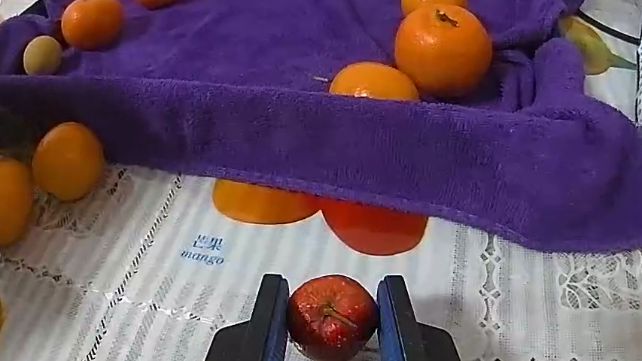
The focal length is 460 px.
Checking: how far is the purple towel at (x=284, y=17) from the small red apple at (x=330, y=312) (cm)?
~19.8 centimetres.

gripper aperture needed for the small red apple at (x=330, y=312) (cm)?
~2.2 centimetres.

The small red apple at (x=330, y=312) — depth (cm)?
~10.8 centimetres.

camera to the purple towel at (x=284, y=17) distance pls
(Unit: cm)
~26.0 centimetres.

